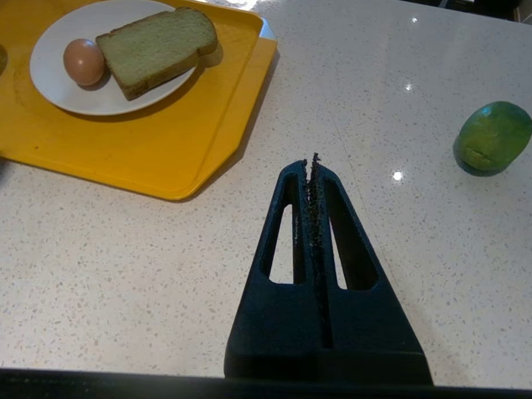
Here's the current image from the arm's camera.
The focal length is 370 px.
The lime seen at (495, 133) is roughly 5.7cm across.
The depth of the tray seen at (151, 151) is 38.1cm.
Comparing how far the lime seen at (495, 133) and the plate seen at (100, 16) are from the camera, the farther is the plate.
